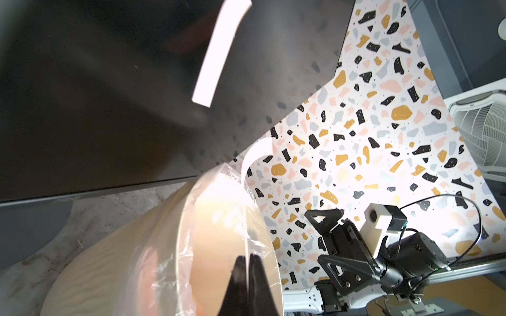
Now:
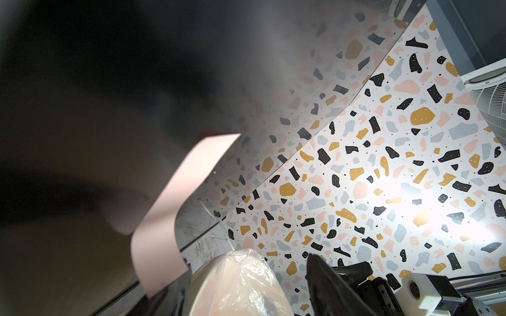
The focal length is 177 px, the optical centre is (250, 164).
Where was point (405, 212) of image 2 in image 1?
[380, 197]
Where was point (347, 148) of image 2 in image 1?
[335, 135]
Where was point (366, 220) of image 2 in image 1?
[346, 203]
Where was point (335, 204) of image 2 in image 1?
[320, 186]
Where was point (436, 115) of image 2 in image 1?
[413, 113]
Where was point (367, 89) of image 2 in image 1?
[356, 84]
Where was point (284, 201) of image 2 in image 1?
[274, 180]
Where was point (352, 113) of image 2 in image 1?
[342, 104]
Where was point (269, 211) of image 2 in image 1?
[260, 188]
